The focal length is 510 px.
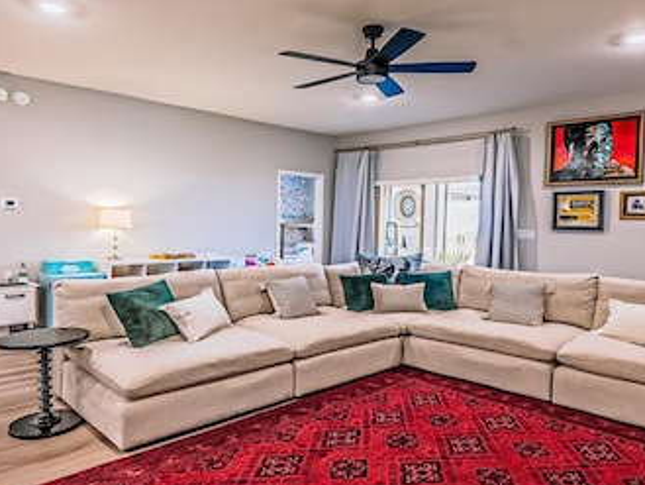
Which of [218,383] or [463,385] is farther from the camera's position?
[463,385]

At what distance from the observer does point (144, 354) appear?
10.1 ft

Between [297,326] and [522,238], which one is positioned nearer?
[297,326]

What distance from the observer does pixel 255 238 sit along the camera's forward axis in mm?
7313

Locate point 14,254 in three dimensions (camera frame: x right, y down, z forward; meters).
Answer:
(-3.16, 0.11, 5.16)

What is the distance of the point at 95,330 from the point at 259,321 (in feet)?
4.05

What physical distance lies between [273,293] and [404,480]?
2006 millimetres

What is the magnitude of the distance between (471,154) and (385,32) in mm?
3378

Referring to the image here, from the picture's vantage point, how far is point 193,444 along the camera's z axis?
2.89m

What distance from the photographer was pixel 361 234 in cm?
784

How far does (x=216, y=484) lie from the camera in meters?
2.51

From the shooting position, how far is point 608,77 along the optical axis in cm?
482

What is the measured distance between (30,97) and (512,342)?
16.7 feet

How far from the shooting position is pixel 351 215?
26.0 feet

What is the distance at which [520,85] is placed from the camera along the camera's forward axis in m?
5.08

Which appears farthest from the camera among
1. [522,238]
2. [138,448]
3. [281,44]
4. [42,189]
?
[522,238]

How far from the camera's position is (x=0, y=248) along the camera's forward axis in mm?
5063

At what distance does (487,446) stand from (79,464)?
7.22ft

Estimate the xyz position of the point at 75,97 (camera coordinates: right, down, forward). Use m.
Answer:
(-2.71, -1.59, 5.42)

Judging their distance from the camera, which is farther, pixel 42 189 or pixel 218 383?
pixel 42 189

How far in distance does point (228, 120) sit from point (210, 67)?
2.30 meters

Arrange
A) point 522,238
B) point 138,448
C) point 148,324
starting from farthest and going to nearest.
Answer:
point 522,238, point 148,324, point 138,448

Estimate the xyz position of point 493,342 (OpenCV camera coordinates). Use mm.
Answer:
(1269, 741, 3940)
